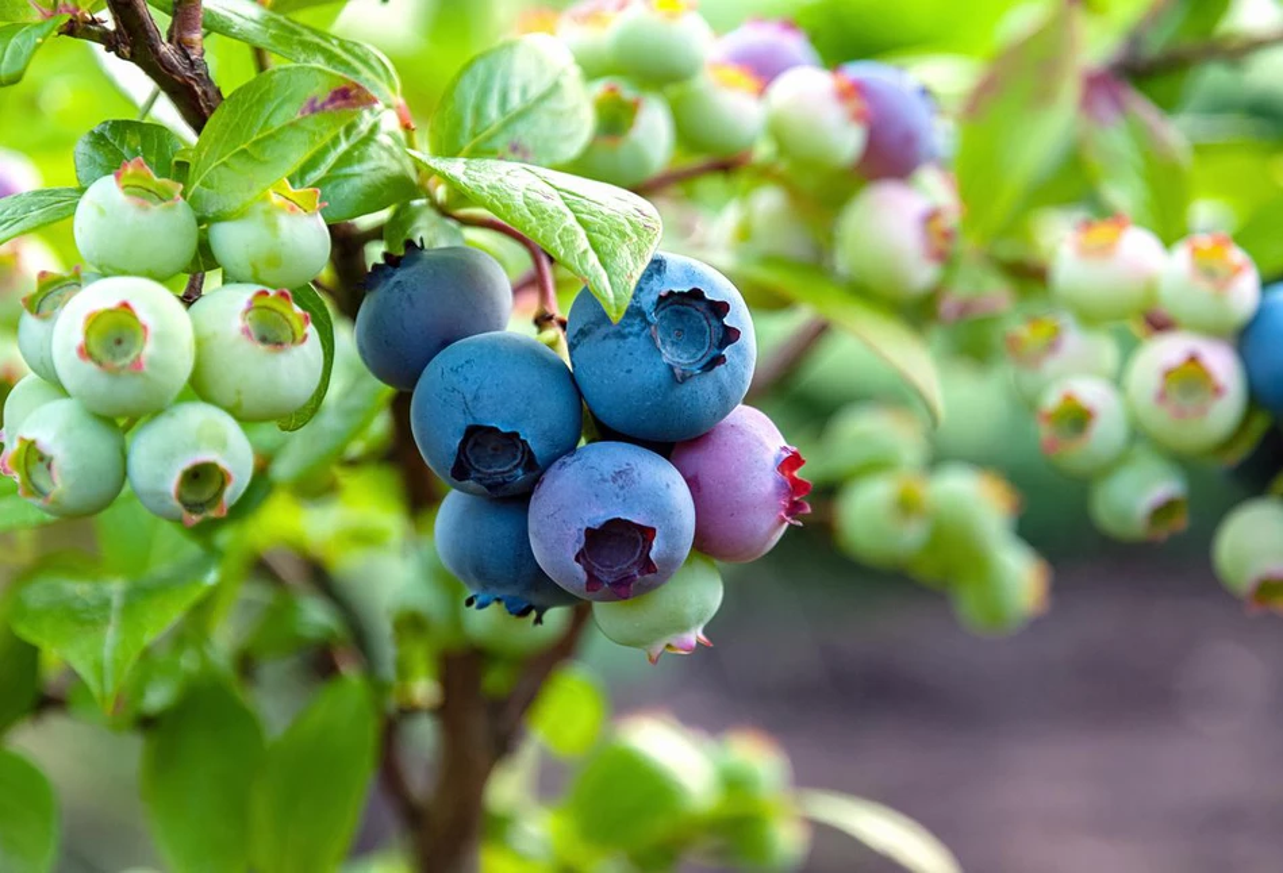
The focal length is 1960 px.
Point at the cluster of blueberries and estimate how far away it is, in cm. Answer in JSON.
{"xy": [627, 458], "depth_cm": 16.7}
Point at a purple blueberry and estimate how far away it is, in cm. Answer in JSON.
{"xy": [665, 353], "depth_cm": 16.7}
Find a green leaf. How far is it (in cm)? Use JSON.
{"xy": [567, 219], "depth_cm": 16.7}
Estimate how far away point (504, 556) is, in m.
0.18
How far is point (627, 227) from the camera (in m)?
0.17
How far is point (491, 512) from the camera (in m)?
0.18
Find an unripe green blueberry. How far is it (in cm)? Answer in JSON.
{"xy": [123, 346], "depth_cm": 16.4}
